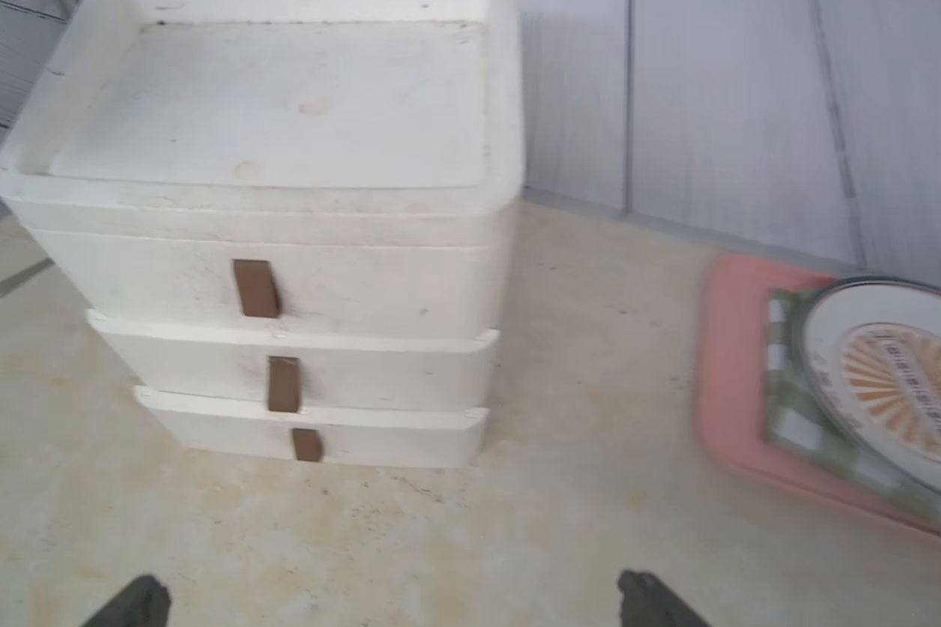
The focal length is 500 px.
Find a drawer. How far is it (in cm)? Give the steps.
Position in the image: (373, 286)
Edges: (71, 280), (504, 290)
Apparent span = √((504 − 71)² + (290 − 280)²) = 433 px
Physical span ≈ 24.0 cm
Depth = focal length × physical span / apparent span = 500 × 24.0 / 433 = 27.7 cm
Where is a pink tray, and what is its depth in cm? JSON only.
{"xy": [730, 364], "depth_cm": 44.2}
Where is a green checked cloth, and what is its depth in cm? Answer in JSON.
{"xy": [794, 435], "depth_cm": 39.0}
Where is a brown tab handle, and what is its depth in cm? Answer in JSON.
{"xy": [255, 286], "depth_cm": 26.4}
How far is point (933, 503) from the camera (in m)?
0.352
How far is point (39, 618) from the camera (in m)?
0.364
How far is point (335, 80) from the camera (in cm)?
29.4
